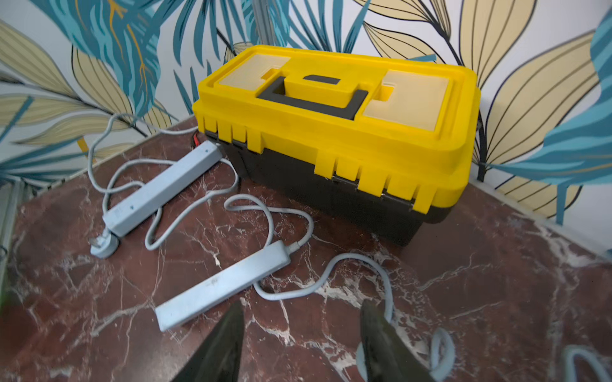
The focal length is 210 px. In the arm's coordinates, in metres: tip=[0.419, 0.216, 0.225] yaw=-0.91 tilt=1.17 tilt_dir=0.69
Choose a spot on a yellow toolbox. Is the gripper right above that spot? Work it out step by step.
Yellow toolbox: pixel (331, 132)
Spot straight below the gripper: (313, 356)
Error right in the picture ≈ 0.028 m
Error up in the picture ≈ 0.162 m
Picture right, in the arm's axes = (cos(yaw), sin(yaw)) = (cos(-0.91), sin(-0.91)) = (0.614, -0.790)
Picture up, in the arm's axes = (-sin(yaw), cos(yaw)) = (0.790, 0.614)
Move = error right * picture right + error up * picture up = 0.028 * (0.614, -0.790) + 0.162 * (0.790, 0.614) = (0.145, 0.077) m
Goal = tip + move = (0.419, 0.216) + (0.145, 0.077) = (0.564, 0.293) m
Distance to move = sqrt(0.145^2 + 0.077^2) = 0.164 m
Lined up (within 0.02 m)? 0.164 >= 0.02, so no
